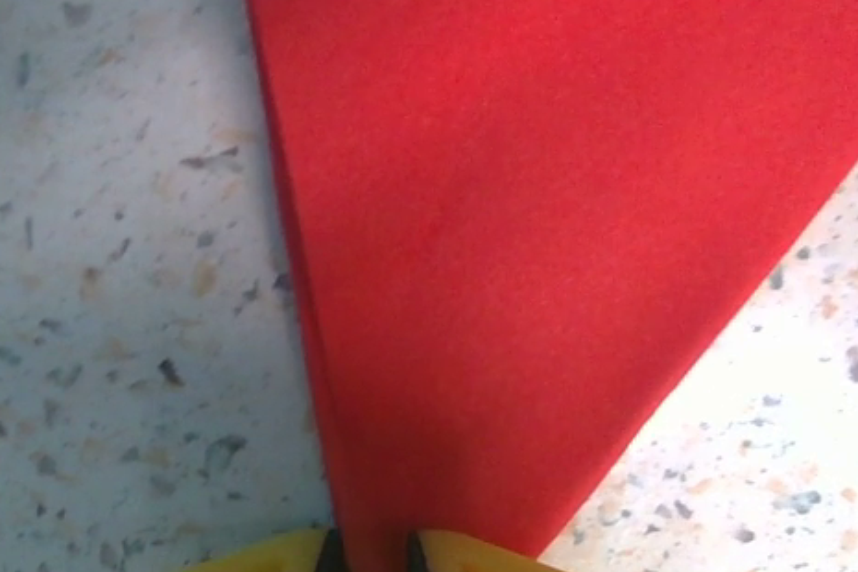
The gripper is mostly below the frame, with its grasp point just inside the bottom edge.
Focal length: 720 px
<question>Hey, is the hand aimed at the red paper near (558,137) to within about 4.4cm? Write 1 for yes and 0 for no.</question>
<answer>0</answer>
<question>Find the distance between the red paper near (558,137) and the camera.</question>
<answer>~8.3cm</answer>
